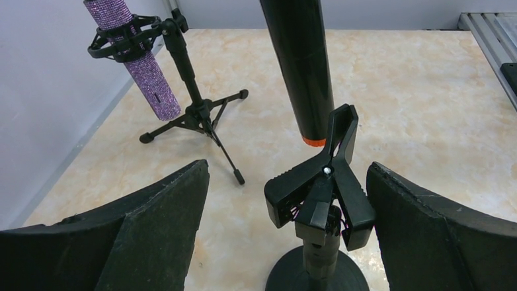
How much distance separates the camera from the glitter-purple microphone at (105, 3)? Tell me briefly.
Maybe 32.5 cm.

I want to know how far the small tripod at (138, 41) is from the camera. Answer in a sentence.
It's 34.0 cm away.

Is the glitter-purple microphone at (105, 3) located at the right of the gripper, in this picture?
Nope

Lateral shift needed to align the end effector with the small tripod at (138, 41)? Tell me briefly.
About 17.5 cm left, I think.

